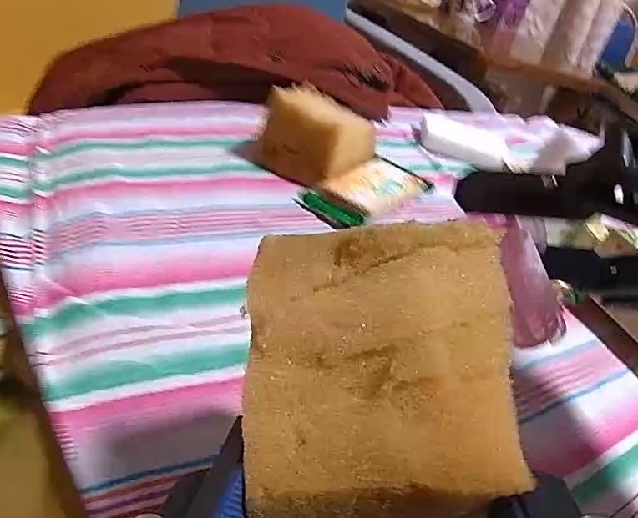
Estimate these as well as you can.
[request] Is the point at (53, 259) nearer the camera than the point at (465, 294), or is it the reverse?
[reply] point at (465, 294)
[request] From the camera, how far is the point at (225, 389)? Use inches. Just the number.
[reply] 8.9
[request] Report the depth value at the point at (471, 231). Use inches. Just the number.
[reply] 4.5
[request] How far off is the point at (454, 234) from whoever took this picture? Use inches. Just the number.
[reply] 4.5
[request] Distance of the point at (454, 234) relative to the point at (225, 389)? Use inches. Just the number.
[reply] 5.9
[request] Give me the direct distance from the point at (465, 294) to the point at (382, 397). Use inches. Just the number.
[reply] 1.1
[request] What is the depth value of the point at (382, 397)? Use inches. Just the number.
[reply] 3.7
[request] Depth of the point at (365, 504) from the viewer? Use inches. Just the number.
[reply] 3.4
